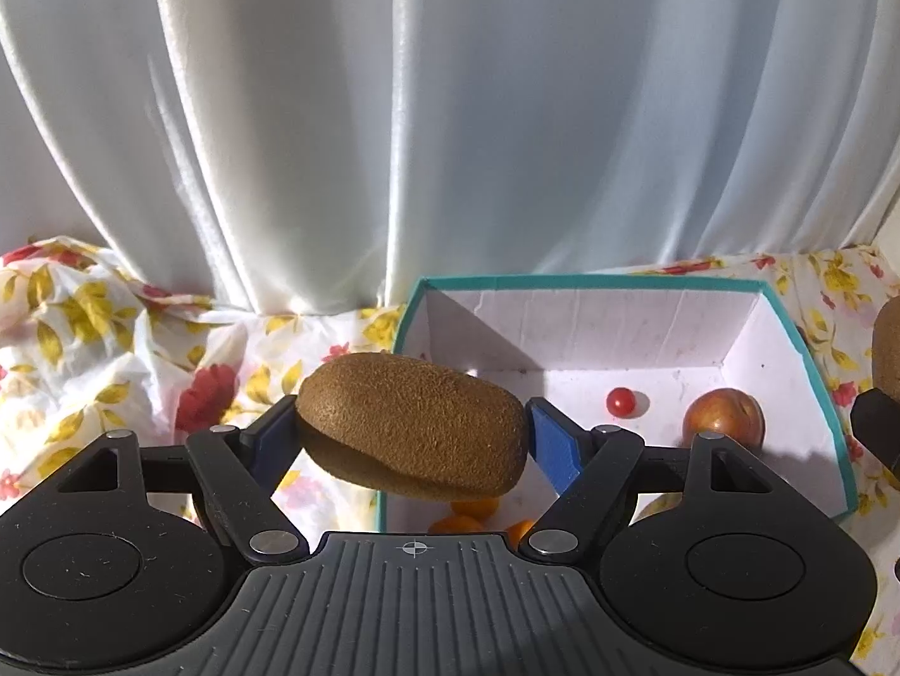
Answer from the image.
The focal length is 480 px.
Judging from the image, the kiwi is about 68 mm long.
A grasp on the kiwi requires a jaw opening of about 39 mm.
Going straight from the kiwi at (412, 430) to the reddish apple at (723, 419) covers 286 mm.
The distance of the teal-rimmed box at (602, 282) from the cherry tomato at (622, 401) is about 99 mm.
